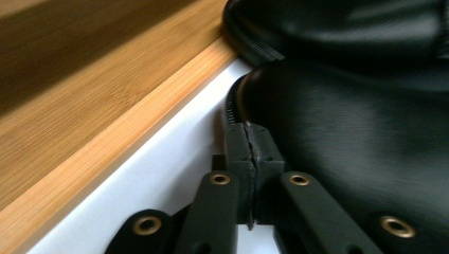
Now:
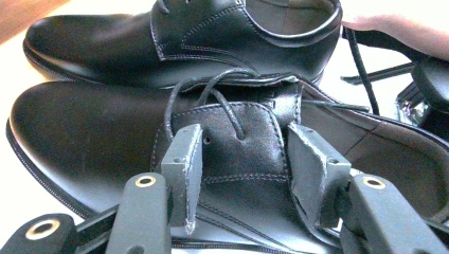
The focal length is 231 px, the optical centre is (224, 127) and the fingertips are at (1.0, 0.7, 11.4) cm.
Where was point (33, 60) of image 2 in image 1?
[232, 28]
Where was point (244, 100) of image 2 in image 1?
out of view
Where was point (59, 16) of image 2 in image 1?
out of view
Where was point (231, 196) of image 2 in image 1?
out of view
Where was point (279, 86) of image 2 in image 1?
out of view
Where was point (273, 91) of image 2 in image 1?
out of view
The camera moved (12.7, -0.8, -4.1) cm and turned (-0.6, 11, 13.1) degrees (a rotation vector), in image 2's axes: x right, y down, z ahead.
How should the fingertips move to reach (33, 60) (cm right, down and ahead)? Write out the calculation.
Same point in image 1: (232, 28)
Lens distortion: small
Without the rotation = (232, 28) rotated by (0.6, -11, -13.1) degrees = (164, 29)
Disparity in x = 164 - 33 = 131 px
Pixels from centre = 164 - 224 = -60 px
Depth = (focal length * move right - pixels from centre * move ahead) / disparity = (231 * 12.7 - (-60) * (-4.1)) / 131 = (2933.7 - 246) / 131 = 2687.7 / 131 = 20.5 cm
Right of the camera: about -17.2 cm
Down from the camera: about -6.0 cm
From the fingertips = (right, down, depth) - fingertips = (-17.2, -6.0, 20.5) - (1.0, 0.7, 11.4) = (-18.2, -6.7, 9.1) cm
Between the fingers? no
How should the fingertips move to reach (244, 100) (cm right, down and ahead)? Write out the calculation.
Same point in image 1: out of view, so can't triangulate
Depth: about 11.1 cm
Right of the camera = (x - centre x) * depth / focal length = (244 - 224) * 11.1 / 231 = 1.0 cm
Down from the camera = (y - centre y) * depth / focal length = (100 - 127) * 11.1 / 231 = -1.3 cm
From the fingertips = (right, down, depth) - fingertips = (1.0, -1.3, 11.1) - (1.0, 0.7, 11.4) = (0.0, -2.0, -0.3) cm
Between the fingers? no
